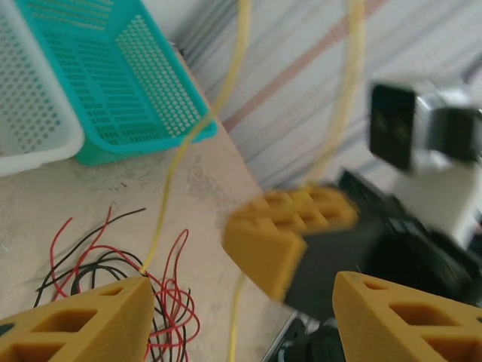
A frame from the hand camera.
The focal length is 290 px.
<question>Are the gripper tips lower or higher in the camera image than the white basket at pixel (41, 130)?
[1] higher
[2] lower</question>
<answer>[2] lower</answer>
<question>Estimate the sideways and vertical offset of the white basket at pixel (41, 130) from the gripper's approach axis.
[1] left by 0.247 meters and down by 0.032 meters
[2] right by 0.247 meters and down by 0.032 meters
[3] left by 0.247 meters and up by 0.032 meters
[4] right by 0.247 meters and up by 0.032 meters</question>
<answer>[1] left by 0.247 meters and down by 0.032 meters</answer>
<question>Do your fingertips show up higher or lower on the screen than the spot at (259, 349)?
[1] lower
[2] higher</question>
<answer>[2] higher</answer>
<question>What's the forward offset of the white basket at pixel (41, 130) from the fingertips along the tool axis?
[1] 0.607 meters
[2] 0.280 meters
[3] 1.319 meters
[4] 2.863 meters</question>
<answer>[2] 0.280 meters</answer>
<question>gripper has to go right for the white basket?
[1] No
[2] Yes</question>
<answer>[1] No</answer>
